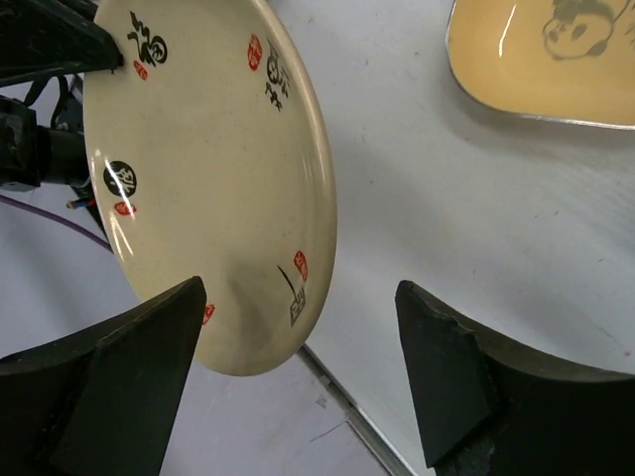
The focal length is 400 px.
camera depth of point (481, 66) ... 0.239 meters.
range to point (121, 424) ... 0.085 meters.
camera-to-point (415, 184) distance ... 0.274 meters.
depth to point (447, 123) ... 0.263 meters.
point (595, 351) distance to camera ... 0.221 meters.
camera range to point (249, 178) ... 0.143 meters.
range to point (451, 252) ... 0.262 meters.
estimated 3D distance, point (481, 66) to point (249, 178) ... 0.177 meters.
